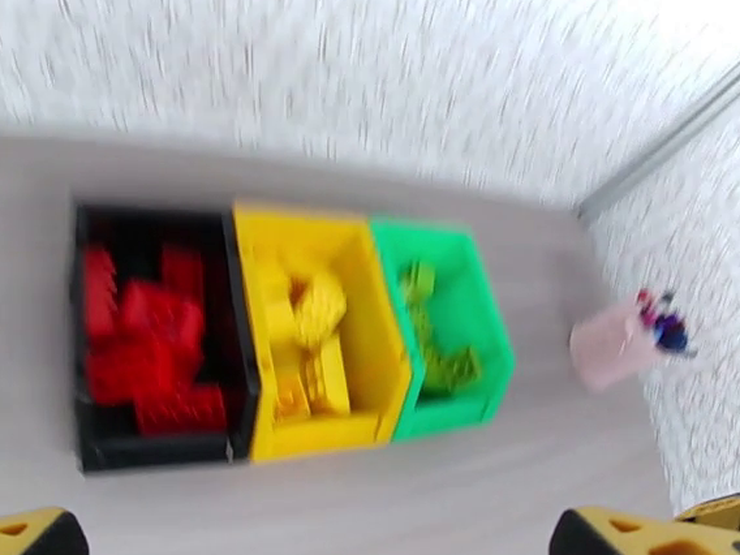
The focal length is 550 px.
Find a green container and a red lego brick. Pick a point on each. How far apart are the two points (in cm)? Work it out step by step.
Green container: pixel (463, 310), depth ≈ 50.4 cm
Red lego brick: pixel (194, 409), depth ≈ 38.5 cm
Difference across the image ≈ 23.9 cm
Depth difference = 50.4 - 38.5 = 11.9 cm
Total distance = √(difference across the image² + depth difference²) = √(23.9² + 11.9²) = 26.7 cm
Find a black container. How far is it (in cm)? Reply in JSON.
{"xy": [133, 233], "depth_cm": 38.5}
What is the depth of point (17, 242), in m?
0.406
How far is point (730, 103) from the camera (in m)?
0.565
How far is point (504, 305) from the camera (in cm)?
64.7
